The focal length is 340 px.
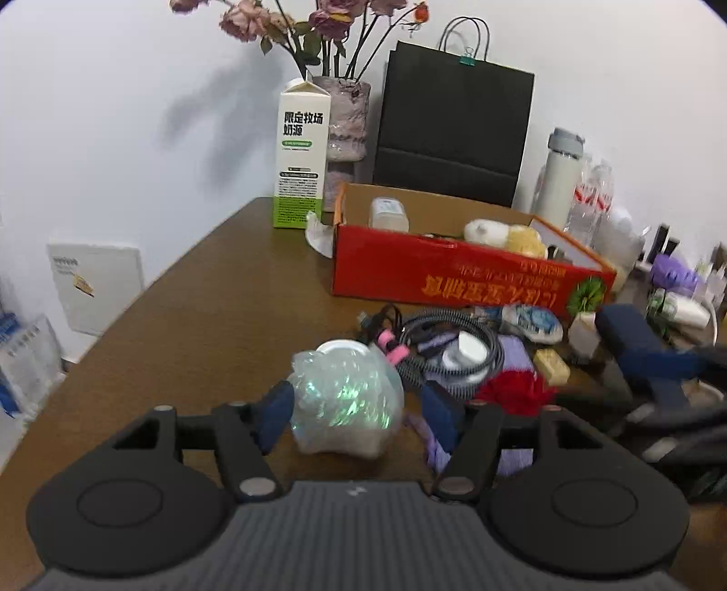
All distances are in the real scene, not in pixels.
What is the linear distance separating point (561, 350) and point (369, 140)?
0.507 metres

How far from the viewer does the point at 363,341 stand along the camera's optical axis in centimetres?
24.8

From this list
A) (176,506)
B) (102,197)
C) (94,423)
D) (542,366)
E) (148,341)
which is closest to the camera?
(176,506)

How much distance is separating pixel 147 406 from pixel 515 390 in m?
0.229

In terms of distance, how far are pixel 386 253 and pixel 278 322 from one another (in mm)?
111

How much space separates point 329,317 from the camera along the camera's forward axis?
0.293m

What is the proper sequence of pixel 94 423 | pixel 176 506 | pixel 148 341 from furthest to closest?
pixel 148 341 → pixel 94 423 → pixel 176 506

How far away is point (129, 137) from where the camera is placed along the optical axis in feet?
1.955

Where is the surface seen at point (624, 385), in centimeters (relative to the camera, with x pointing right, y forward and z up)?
(25.4, 24.5, -7.8)

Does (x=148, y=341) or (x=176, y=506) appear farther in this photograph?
(x=148, y=341)

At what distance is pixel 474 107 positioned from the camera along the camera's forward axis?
0.484m

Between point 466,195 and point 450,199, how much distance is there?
83 mm

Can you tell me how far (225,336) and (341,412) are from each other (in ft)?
0.492

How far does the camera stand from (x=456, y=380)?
0.221m

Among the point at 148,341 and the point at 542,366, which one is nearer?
the point at 148,341

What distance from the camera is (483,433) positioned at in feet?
0.266

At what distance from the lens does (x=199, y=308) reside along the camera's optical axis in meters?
0.280

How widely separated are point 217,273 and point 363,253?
162mm

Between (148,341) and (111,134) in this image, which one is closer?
(148,341)

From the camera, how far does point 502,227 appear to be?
0.463 meters

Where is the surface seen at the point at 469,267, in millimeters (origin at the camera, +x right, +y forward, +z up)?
(102, 304, 34)

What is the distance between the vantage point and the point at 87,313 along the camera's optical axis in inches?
32.87

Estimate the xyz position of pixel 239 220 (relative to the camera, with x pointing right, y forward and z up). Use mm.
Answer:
(-189, 498, 130)
